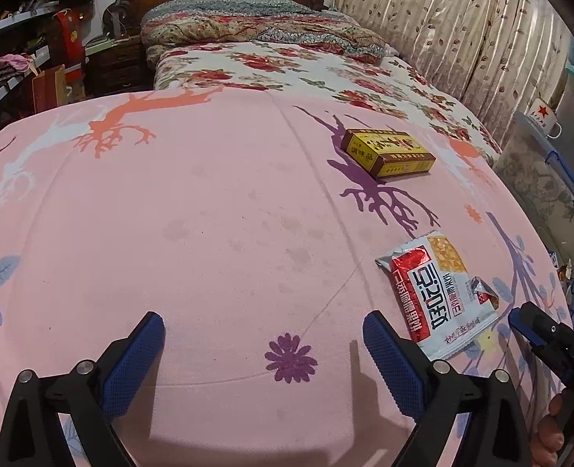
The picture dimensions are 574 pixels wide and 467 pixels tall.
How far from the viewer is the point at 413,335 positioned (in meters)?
0.134

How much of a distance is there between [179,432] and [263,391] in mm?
46

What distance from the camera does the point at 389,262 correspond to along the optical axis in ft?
0.531

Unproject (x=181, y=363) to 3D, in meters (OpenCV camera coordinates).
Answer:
(-0.050, 0.062, 0.100)

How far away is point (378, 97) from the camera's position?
27.34 inches

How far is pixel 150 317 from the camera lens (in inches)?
3.76

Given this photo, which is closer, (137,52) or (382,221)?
(382,221)

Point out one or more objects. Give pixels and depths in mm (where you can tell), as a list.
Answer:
- clear storage bin [544,186]
- pink bedspread [211,219]: 159 mm
- mug [544,111]

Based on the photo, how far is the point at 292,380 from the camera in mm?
108

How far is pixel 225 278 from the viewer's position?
0.135 metres

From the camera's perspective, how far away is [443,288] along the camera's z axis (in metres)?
0.138

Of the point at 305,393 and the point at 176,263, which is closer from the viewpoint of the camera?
the point at 305,393

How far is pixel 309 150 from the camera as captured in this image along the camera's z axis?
0.241 meters

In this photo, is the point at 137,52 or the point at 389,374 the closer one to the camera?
the point at 389,374

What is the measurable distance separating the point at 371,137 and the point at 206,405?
0.885 ft

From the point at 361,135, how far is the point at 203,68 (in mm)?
596

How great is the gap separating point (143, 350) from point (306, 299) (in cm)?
9.0

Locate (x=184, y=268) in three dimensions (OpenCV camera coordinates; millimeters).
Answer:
(-58, 20, 132)
